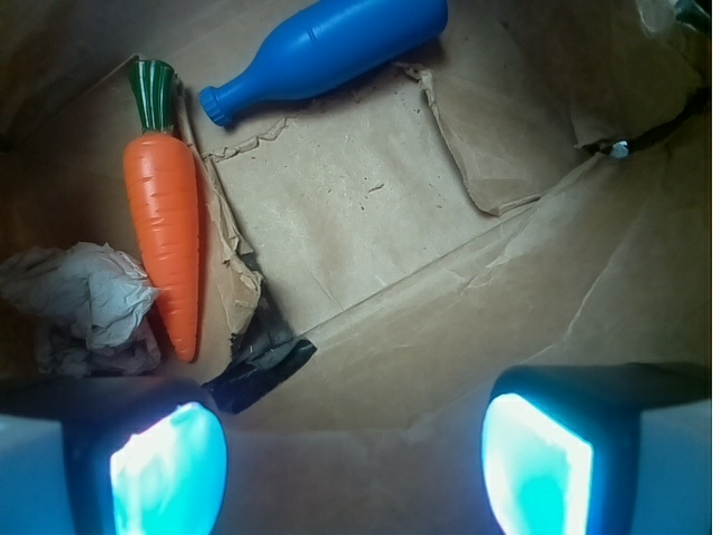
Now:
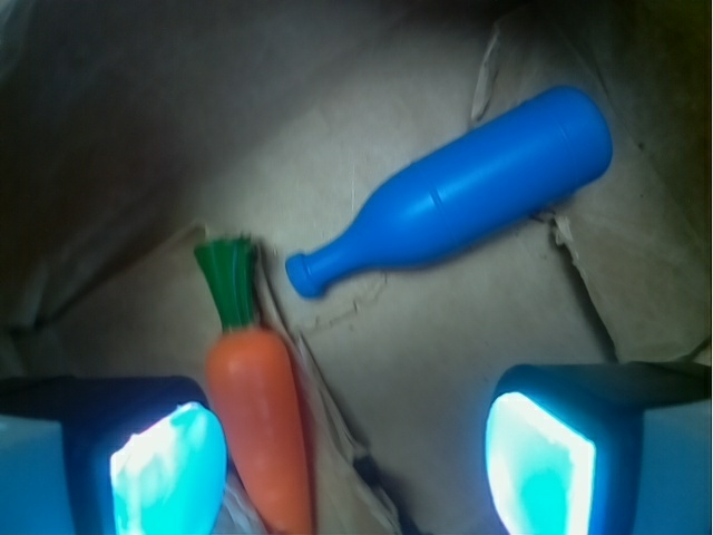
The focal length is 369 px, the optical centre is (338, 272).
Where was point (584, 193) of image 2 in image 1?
[452, 60]
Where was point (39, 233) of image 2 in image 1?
[20, 62]
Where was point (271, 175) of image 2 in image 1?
[202, 36]
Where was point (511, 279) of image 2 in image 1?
[387, 124]
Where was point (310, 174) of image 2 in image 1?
[232, 36]
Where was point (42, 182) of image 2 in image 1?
[30, 19]
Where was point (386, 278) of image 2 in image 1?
[285, 120]
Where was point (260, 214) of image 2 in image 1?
[190, 65]
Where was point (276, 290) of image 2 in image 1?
[196, 124]
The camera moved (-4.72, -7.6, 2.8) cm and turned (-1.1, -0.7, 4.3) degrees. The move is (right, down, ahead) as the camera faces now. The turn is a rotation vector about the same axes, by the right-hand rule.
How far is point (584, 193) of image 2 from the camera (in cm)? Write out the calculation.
In image 1: (452, 60)
Lens distortion: too large to triangulate
Estimated depth ≈ 13.7 cm
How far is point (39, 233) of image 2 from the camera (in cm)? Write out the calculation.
In image 1: (20, 62)
Lens distortion: too large to triangulate
Estimated depth ≈ 12.4 cm
